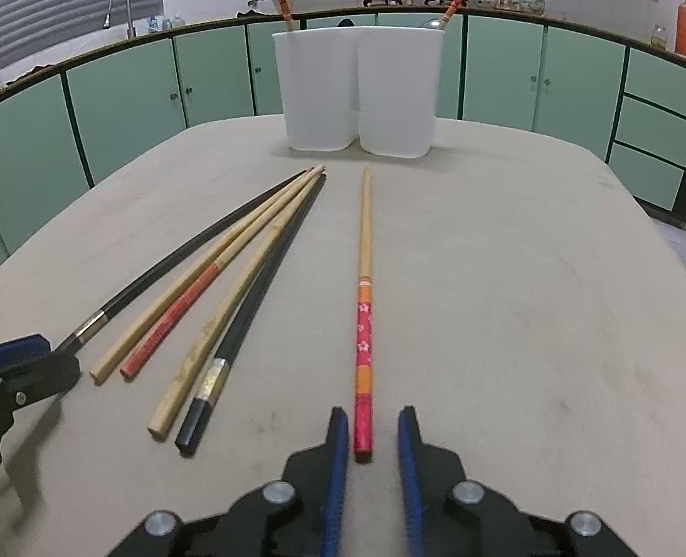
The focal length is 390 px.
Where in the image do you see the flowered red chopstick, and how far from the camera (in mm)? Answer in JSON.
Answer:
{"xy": [364, 356], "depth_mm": 145}

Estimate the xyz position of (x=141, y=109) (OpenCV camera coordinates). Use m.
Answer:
(-0.840, -0.722, 1.334)

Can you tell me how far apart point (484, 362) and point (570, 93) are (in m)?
1.753

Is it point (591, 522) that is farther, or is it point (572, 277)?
point (572, 277)

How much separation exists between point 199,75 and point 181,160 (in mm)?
1436

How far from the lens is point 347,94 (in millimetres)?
334

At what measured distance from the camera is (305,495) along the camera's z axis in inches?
2.92

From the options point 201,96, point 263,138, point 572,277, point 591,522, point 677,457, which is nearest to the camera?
point 591,522

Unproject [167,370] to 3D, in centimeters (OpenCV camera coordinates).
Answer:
(-7.7, 3.8, 15.1)

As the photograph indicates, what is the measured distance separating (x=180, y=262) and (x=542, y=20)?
178.7 centimetres

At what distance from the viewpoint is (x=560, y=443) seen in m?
0.111

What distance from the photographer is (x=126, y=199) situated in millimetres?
326

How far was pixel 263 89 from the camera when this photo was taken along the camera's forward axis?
186.6 cm

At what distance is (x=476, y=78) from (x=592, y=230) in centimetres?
169.2

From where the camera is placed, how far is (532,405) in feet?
0.412

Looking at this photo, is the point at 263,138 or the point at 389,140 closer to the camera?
the point at 389,140

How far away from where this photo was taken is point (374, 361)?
15.0 centimetres

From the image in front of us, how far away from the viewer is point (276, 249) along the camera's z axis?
218mm
